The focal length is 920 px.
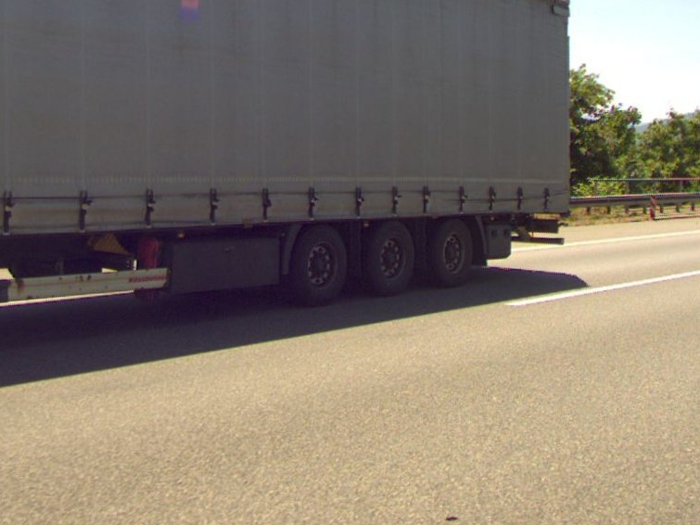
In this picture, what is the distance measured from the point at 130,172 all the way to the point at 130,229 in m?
0.78

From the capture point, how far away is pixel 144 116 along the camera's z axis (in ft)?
26.8

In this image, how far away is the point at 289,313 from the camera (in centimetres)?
943

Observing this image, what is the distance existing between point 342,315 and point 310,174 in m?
1.58

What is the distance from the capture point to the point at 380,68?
35.7 feet

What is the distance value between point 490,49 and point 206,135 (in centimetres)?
527

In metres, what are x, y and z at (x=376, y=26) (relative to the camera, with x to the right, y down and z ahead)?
(0.30, -2.63, 10.79)

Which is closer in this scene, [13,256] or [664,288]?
[13,256]

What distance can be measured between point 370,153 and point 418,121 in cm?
104

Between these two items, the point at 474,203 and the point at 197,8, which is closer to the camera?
the point at 197,8

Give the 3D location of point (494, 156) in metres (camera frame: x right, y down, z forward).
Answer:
(1.88, -1.39, 12.88)

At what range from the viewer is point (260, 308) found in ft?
32.0

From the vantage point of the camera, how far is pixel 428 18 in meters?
11.6

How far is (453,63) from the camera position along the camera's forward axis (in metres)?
12.1

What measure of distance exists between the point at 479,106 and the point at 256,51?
4222 mm

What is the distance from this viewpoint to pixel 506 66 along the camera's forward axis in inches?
511

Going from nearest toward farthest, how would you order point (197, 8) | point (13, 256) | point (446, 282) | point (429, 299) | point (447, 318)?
1. point (13, 256)
2. point (197, 8)
3. point (447, 318)
4. point (429, 299)
5. point (446, 282)

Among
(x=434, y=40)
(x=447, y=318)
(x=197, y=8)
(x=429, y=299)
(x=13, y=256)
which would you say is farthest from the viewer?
(x=434, y=40)

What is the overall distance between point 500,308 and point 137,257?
12.5 feet

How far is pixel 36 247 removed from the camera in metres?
8.06

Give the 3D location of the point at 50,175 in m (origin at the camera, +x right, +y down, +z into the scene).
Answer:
(-2.50, -0.68, 7.41)

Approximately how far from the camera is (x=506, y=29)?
12995 mm

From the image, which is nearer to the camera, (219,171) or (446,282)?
(219,171)
